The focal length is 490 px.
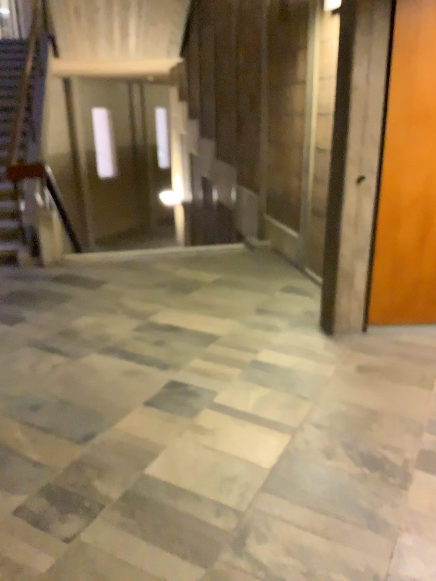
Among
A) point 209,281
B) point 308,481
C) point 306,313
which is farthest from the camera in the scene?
point 209,281

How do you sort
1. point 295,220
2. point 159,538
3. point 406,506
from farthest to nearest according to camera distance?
point 295,220 > point 406,506 > point 159,538

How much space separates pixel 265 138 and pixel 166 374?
9.44 feet

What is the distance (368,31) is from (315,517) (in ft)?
7.83

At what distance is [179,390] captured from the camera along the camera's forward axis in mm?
2559

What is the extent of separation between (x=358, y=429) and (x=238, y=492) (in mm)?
684

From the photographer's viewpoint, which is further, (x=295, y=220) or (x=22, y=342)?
(x=295, y=220)

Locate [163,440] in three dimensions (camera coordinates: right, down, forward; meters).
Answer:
(-0.24, 0.69, 2.17)

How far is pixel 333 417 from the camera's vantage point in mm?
2322

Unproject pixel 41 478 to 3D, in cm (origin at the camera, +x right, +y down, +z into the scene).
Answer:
(-69, 76, 193)

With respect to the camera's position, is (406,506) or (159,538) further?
(406,506)

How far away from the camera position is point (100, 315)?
11.6 feet

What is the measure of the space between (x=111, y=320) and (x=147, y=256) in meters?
1.59

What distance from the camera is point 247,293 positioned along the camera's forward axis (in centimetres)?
390

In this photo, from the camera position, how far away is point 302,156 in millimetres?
4230

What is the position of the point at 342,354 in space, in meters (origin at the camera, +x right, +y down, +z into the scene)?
(0.74, 0.41, 2.92)

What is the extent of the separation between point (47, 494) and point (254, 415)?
0.96 meters

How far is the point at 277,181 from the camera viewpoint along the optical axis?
4668 millimetres

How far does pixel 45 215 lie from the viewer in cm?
457

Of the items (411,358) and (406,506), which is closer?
(406,506)

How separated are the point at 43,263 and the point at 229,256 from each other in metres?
1.78

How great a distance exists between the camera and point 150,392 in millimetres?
2545

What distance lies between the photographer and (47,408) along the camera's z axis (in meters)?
2.41
